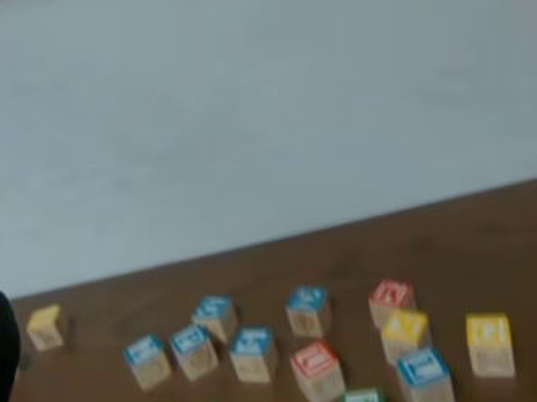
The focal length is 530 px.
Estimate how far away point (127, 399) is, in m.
0.465
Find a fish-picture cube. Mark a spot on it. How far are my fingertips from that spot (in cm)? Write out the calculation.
Where the fingertips would meet: at (271, 335), depth: about 9.5 cm
Fish-picture cube: at (424, 372), depth: about 37.5 cm
Forward = object depth - fingertip depth = 37.5 - 9.5 = 28.0 cm
Right of the fingertips: about 10.9 cm
Down from the fingertips: about 13.0 cm
Total distance = sqrt(forward^2 + right^2 + down^2) = sqrt(28.0^2 + 10.9^2 + 13.0^2) = 32.7 cm
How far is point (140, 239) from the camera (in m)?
0.658
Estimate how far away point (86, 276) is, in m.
0.676
